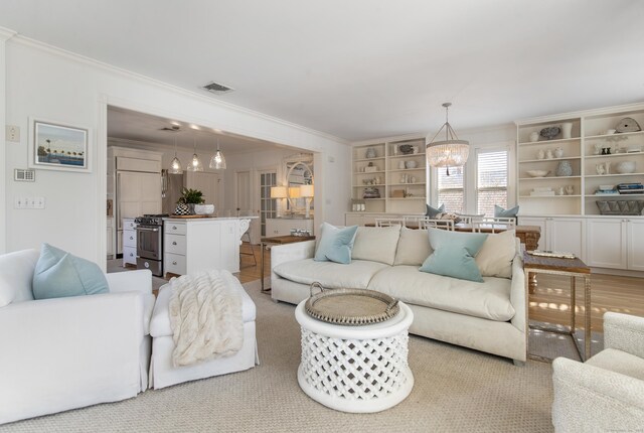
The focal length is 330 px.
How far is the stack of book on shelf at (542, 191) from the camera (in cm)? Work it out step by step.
Edge pixels: (529, 192), (555, 191)
Physical size ~ 41.2 cm
Size in the image = sqrt((555 - 529)**2 + (192 - 191)**2) = 26 px
Distance = focal length * physical size / size in the image = 330 * 41.2 / 26 = 522.9 cm
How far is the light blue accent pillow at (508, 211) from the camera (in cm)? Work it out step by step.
Edge pixels: (494, 210), (519, 211)
Physical size ~ 33.6 cm
Size in the image = sqrt((519 - 494)**2 + (211 - 210)**2) = 25 px
Distance = focal length * physical size / size in the image = 330 * 33.6 / 25 = 443.5 cm
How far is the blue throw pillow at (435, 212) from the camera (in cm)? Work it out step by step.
Edge pixels: (425, 211), (445, 211)
Physical size ~ 29.6 cm
Size in the image = 445 - 425 = 20 px
Distance = focal length * physical size / size in the image = 330 * 29.6 / 20 = 488.4 cm
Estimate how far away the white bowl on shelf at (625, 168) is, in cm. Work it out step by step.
Edge pixels: (615, 167), (635, 167)
Physical size ~ 29.1 cm
Size in the image = 635 - 615 = 20 px
Distance = focal length * physical size / size in the image = 330 * 29.1 / 20 = 480.1 cm
